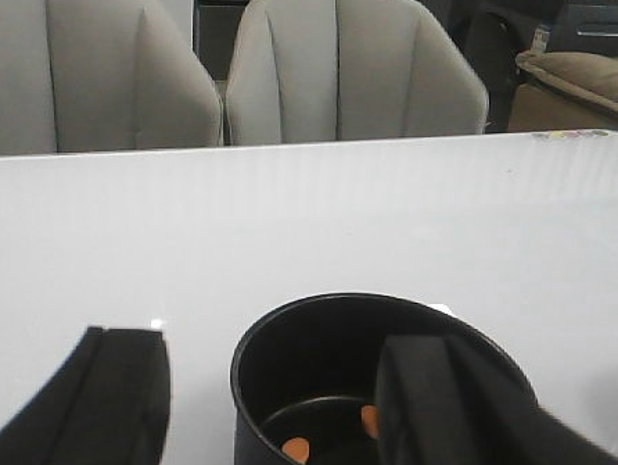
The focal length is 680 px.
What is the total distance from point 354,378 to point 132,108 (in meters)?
0.76

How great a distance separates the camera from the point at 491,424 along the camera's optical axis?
0.09 metres

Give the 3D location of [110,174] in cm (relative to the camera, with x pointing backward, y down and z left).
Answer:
(-80.4, -7.0, 23.8)

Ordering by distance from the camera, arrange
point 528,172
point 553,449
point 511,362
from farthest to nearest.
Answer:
1. point 528,172
2. point 511,362
3. point 553,449

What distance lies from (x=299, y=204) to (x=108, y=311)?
0.28 metres

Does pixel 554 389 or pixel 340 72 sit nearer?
pixel 554 389

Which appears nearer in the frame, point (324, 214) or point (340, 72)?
point (324, 214)

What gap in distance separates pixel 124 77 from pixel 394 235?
58.7 centimetres

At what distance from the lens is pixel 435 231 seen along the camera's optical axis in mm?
751

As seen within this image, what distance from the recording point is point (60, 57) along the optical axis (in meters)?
1.08

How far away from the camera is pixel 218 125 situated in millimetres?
1082

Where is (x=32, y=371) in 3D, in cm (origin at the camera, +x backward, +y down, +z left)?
(-49.3, 10.1, 20.2)

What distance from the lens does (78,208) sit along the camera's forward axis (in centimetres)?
72.0

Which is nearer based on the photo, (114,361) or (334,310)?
(114,361)

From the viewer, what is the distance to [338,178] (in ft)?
2.81

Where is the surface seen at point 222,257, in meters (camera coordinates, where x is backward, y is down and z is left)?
(-0.660, 0.024, 0.085)

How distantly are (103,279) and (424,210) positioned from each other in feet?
1.24

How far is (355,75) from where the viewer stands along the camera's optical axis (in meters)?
1.25

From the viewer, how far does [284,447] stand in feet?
1.42

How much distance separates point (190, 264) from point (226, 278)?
0.04 meters

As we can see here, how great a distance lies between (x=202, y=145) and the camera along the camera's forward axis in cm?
108.6

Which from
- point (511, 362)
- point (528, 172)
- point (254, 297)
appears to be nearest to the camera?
point (511, 362)

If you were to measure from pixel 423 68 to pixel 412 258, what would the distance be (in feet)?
2.08
